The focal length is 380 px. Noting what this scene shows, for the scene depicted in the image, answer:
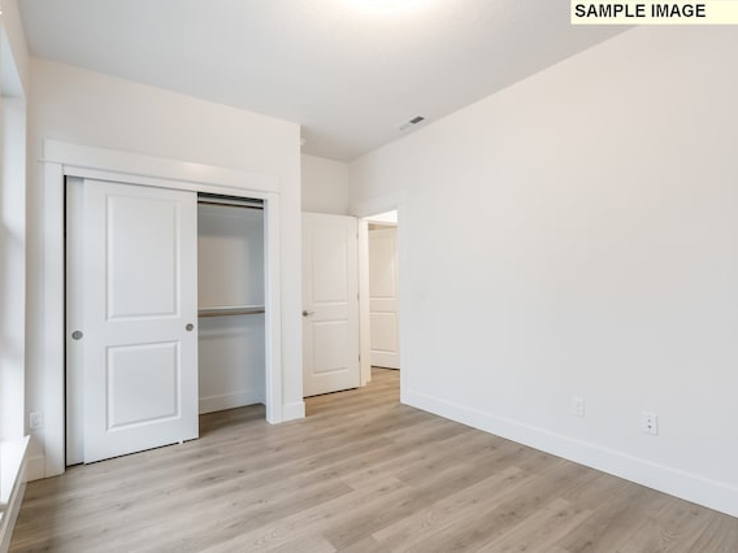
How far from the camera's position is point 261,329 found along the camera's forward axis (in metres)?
4.05

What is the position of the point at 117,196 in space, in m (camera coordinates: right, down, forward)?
(-1.82, -0.58, 2.73)

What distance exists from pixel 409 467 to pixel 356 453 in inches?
16.6

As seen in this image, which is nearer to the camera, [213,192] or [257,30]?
[257,30]

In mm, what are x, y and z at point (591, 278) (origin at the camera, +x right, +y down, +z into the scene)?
(1465, 14, 2578)

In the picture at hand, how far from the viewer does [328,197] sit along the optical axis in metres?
4.64

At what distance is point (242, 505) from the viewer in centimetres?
209

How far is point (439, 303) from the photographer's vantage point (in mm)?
3641

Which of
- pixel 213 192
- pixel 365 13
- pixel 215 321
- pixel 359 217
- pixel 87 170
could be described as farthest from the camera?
pixel 359 217

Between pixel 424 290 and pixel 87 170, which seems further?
pixel 424 290

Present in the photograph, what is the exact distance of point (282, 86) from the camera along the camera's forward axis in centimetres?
293

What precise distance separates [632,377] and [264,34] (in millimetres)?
3065

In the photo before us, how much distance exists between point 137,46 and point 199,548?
2.87 metres

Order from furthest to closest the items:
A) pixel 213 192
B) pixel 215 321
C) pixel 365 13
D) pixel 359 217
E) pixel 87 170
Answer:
pixel 359 217
pixel 215 321
pixel 213 192
pixel 87 170
pixel 365 13

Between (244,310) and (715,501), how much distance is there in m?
3.56

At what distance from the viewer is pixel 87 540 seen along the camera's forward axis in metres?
1.79

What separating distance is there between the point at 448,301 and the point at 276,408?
1.82 meters

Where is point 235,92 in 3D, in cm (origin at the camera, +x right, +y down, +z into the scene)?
(-106, -145, 301)

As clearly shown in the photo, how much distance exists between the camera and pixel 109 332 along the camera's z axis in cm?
269

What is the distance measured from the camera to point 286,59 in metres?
2.58

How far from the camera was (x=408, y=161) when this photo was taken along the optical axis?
3976 mm

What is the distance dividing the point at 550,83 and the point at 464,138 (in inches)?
31.1

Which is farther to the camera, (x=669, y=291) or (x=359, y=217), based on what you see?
(x=359, y=217)
